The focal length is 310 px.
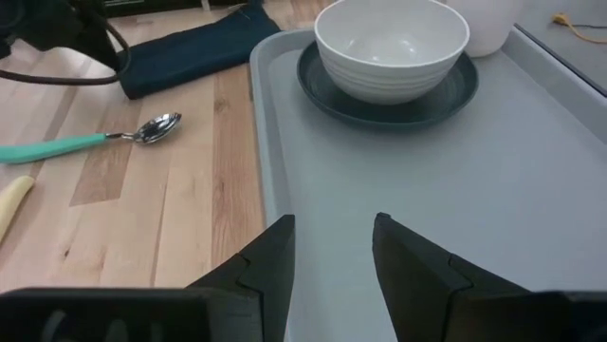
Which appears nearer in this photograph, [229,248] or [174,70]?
[229,248]

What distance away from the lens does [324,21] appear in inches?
13.02

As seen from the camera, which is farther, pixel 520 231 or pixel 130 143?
pixel 130 143

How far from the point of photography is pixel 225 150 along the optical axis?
32.2cm

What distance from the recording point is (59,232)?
268 millimetres

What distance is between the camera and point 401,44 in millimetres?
365

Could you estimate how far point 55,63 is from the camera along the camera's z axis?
447 millimetres

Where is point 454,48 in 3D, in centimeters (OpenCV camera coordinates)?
(14.8, -12.2, 30.3)

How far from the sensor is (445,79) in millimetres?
354

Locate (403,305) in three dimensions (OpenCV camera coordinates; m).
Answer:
(0.026, 0.035, 0.080)

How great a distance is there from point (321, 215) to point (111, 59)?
1.058ft

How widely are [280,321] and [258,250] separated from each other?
0.020 metres

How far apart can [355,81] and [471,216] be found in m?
0.159

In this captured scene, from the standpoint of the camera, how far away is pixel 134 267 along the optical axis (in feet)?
0.806

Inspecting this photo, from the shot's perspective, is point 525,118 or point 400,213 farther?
point 525,118

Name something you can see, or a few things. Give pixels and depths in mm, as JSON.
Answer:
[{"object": "dark round plate", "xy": [446, 95], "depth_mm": 340}]

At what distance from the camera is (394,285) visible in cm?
8.6

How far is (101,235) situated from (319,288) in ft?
0.635
